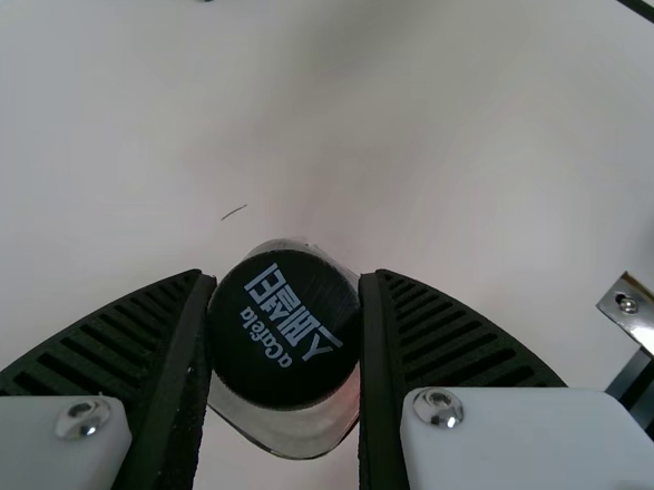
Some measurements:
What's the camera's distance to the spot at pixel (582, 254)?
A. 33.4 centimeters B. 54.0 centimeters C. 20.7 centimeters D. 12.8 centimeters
A. 33.4 centimeters
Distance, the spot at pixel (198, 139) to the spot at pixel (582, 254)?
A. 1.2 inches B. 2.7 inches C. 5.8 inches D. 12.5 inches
D. 12.5 inches
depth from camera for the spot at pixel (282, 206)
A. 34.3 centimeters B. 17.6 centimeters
A. 34.3 centimeters
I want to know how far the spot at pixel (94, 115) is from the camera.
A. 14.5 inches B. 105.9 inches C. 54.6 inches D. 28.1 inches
A. 14.5 inches
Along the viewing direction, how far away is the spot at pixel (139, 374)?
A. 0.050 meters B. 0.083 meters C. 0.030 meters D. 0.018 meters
B. 0.083 meters
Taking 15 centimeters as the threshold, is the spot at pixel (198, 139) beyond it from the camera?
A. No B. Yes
B. Yes
